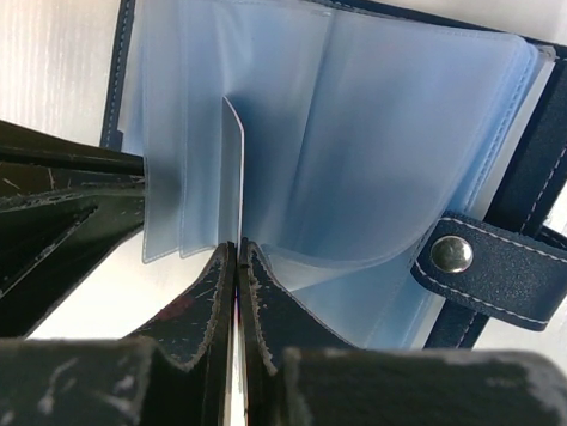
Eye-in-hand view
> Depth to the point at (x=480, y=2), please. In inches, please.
5.5 in.
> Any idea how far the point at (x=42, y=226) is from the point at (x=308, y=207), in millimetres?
84 mm.
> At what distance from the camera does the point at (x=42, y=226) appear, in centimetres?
12.9 cm.
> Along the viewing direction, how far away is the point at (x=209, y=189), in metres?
0.178 m.
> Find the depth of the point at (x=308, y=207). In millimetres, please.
163 mm.
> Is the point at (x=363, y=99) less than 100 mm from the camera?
No.
